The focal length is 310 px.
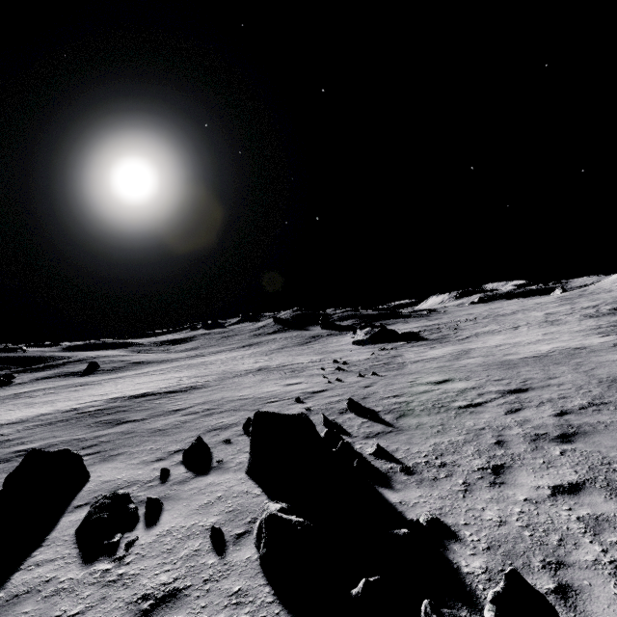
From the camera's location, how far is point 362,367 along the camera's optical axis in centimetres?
1989

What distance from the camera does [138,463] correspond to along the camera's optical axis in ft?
28.2

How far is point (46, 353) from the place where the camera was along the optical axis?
69.1m

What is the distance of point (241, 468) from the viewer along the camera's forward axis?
743cm

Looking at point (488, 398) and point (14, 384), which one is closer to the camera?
point (488, 398)

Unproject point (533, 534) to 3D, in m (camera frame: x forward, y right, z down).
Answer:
(4.13, 3.01, 3.03)

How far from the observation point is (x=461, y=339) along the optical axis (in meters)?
28.7

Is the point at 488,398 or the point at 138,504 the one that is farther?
the point at 488,398

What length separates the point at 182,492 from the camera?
6.57 metres

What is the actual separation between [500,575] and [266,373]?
66.4 feet

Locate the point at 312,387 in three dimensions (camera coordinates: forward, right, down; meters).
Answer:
(15.98, 0.22, 4.07)

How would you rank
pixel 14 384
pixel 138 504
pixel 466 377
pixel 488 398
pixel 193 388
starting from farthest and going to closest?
pixel 14 384, pixel 193 388, pixel 466 377, pixel 488 398, pixel 138 504

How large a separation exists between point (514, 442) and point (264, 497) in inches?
220

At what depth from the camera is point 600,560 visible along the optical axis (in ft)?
11.8

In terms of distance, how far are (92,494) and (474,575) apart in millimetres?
7740

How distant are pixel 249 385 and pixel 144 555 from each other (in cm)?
1447

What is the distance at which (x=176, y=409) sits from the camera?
1497cm

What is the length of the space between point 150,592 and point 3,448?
12723mm

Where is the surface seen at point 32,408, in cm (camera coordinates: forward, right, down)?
(2089, -1870, 676)

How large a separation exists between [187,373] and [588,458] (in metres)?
29.2

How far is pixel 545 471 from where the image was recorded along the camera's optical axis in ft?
18.4

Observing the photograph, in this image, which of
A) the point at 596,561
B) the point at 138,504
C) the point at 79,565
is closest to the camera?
the point at 596,561
